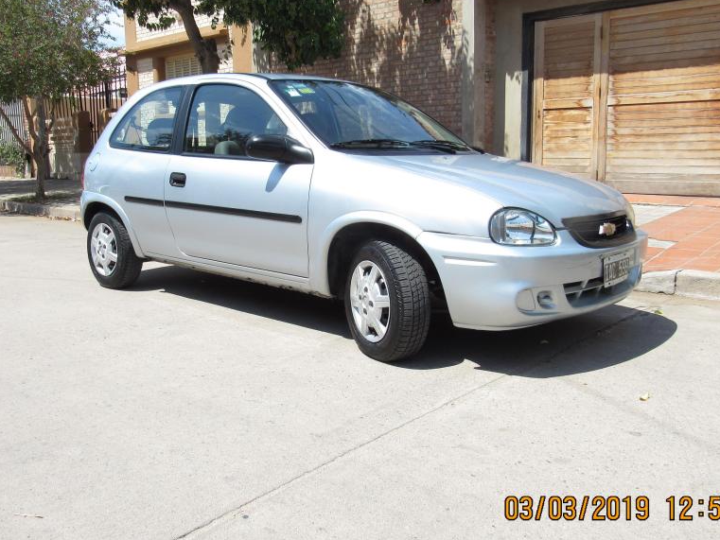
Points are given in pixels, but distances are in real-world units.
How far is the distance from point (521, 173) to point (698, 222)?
179 inches

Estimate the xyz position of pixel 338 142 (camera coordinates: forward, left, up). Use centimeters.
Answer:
(473, 14, 82)

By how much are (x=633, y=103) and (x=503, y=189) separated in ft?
24.4

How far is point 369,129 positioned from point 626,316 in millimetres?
2251

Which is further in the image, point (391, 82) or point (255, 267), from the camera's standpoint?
point (391, 82)

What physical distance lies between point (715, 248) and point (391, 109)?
345 cm

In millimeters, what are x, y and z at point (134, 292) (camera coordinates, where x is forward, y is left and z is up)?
(6270, 1934, -195)

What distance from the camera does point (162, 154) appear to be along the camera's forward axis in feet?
18.4

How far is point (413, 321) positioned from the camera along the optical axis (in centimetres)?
413

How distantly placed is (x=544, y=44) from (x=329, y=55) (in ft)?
11.7

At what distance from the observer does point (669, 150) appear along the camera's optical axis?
10435mm

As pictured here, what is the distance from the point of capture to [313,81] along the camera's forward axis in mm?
5347

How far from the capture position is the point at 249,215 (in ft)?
16.2

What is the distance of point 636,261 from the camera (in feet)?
15.3

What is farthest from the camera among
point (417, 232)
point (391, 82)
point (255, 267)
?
point (391, 82)

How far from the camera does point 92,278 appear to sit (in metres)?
6.95

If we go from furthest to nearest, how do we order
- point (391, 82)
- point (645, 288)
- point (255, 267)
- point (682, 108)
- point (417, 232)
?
point (391, 82), point (682, 108), point (645, 288), point (255, 267), point (417, 232)

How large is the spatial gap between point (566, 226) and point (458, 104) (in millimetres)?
8232

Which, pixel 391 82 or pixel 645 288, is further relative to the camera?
pixel 391 82

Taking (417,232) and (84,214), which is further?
(84,214)

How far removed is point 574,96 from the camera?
36.8ft

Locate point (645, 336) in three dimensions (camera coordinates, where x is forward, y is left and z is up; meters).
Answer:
(4.89, -1.83, -0.42)

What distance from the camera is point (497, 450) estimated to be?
128 inches
